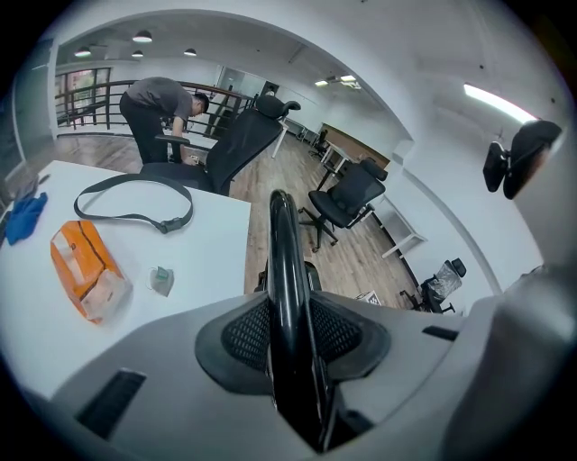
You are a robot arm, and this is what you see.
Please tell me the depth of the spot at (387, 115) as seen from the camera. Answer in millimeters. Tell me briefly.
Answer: In this image, the depth of the spot at (387, 115) is roughly 2916 millimeters.
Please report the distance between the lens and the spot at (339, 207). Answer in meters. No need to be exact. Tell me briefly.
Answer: From the lens, the spot at (339, 207) is about 1.59 meters away.
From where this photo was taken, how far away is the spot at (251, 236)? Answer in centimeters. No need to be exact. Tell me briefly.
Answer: Relative to the camera, the spot at (251, 236) sits at a depth of 128 centimeters.
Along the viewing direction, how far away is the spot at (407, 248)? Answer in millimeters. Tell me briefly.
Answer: The spot at (407, 248) sits 2418 millimeters from the camera.
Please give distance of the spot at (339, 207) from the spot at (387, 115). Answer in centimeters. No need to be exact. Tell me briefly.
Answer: Straight-line distance, the spot at (339, 207) to the spot at (387, 115): 423 centimeters.
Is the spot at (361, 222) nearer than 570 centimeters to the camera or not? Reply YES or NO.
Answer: YES
